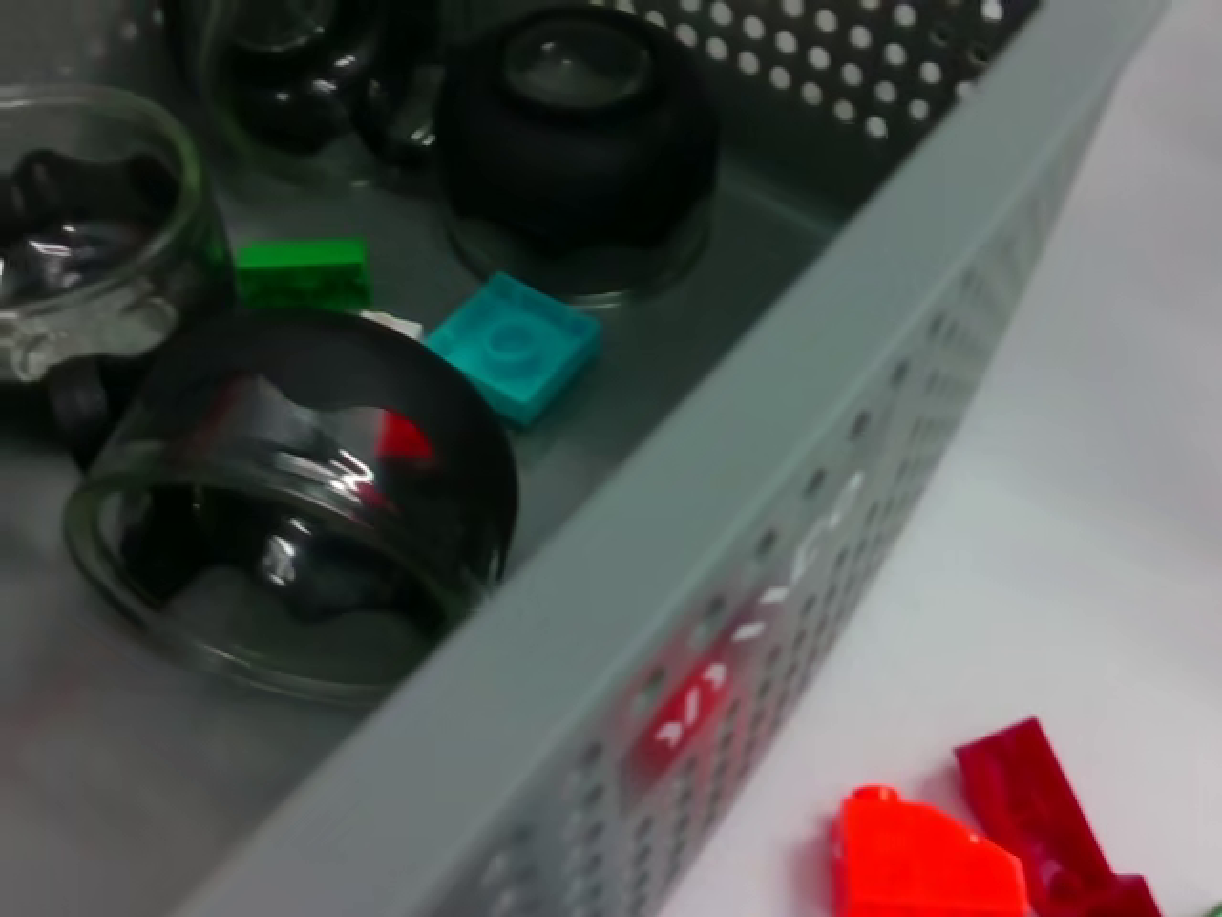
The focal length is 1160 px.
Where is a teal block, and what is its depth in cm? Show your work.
Position in the image: (512, 346)
Endpoints: (474, 296), (566, 385)
Span in pixels = sqrt((566 - 474)^2 + (385 - 296)^2) = 128 px
Physical span ≈ 3.3 cm
Distance from the camera = focal length * physical span / span in pixels = 1160 * 3.3 / 128 = 29.9 cm
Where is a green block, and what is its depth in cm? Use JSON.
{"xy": [300, 270], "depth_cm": 29.4}
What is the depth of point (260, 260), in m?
0.293
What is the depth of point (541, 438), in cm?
27.9
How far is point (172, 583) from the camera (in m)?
0.230
